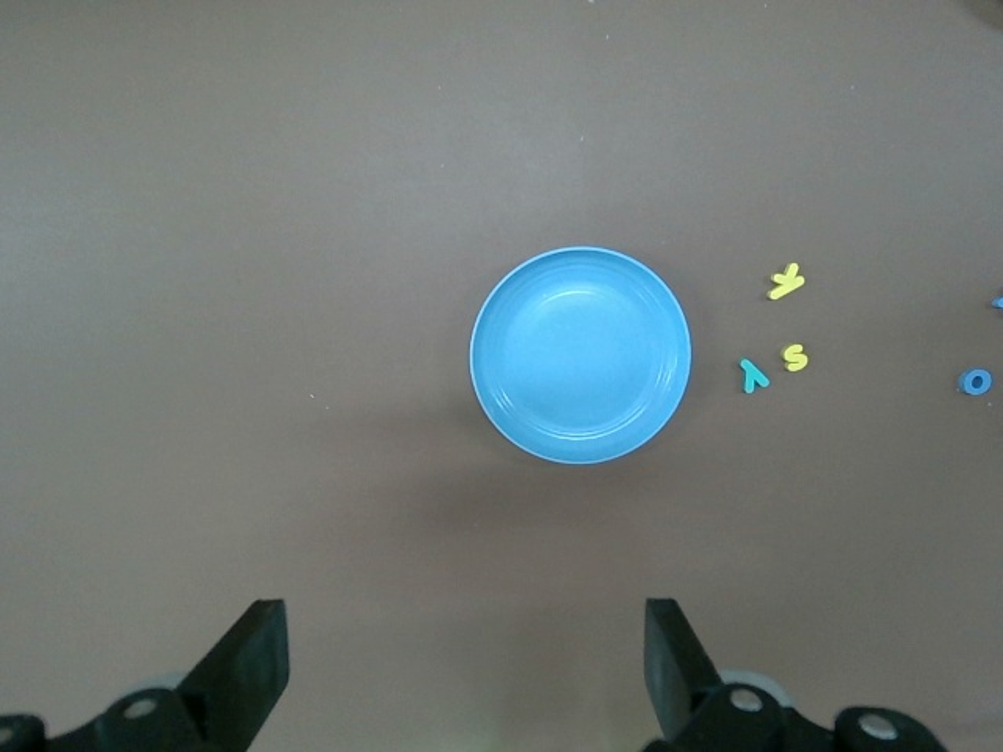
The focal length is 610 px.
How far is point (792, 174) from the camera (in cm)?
53.3
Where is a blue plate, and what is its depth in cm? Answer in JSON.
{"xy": [580, 343], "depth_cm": 56.0}
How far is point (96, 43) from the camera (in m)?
0.521
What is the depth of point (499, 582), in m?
0.613
